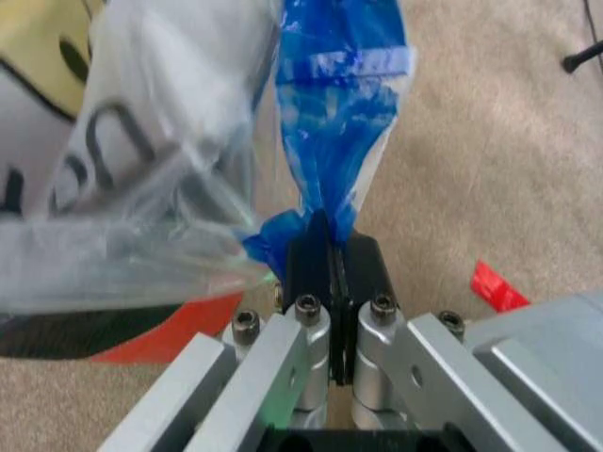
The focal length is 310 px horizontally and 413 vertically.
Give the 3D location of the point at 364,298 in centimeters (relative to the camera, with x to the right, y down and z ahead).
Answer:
(2.0, 1.7, 9.6)

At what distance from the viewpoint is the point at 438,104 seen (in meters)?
0.626

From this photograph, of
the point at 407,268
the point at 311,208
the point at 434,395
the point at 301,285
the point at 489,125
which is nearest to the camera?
the point at 434,395

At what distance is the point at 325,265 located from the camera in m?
0.109

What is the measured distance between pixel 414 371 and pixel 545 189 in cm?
72.2

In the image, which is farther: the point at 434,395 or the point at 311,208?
the point at 311,208

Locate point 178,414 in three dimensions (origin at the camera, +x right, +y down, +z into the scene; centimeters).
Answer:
(-2.5, 2.9, 6.3)

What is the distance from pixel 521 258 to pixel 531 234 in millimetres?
52

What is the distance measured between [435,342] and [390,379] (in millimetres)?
20

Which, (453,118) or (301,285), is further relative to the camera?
(453,118)

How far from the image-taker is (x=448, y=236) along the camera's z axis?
20.97 inches

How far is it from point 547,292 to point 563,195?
7.37 inches

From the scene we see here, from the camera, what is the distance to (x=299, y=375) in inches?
3.14

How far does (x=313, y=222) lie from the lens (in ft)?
0.418

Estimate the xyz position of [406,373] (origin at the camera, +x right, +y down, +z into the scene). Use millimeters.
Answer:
(28, 28, 79)

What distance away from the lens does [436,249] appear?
519 mm

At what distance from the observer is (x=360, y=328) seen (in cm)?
9.1

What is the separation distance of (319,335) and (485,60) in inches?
31.85

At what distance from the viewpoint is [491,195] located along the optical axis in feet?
1.912

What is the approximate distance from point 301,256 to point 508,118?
735 millimetres

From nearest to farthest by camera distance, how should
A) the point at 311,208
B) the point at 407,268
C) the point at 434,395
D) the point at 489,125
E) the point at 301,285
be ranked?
the point at 434,395 < the point at 301,285 < the point at 311,208 < the point at 407,268 < the point at 489,125

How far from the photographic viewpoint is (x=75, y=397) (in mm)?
356

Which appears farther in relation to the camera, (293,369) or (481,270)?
(481,270)
